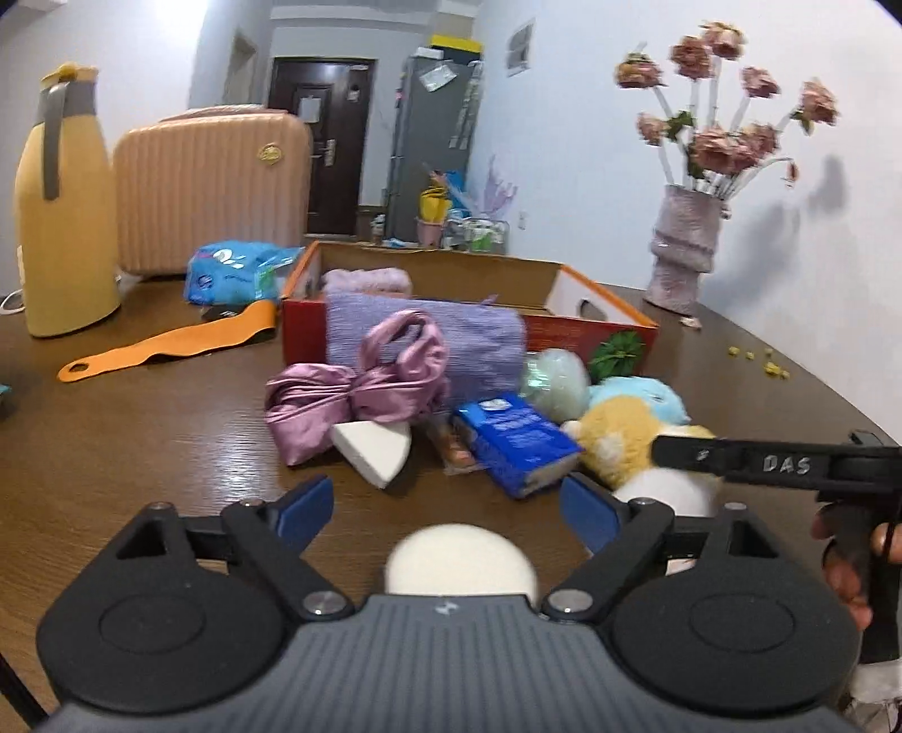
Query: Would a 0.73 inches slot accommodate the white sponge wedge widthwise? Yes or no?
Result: No.
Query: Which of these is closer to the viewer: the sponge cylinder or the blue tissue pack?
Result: The sponge cylinder.
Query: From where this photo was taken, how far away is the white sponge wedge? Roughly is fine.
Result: 9 inches.
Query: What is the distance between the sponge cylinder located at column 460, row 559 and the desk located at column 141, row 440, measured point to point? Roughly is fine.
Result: 9 inches.
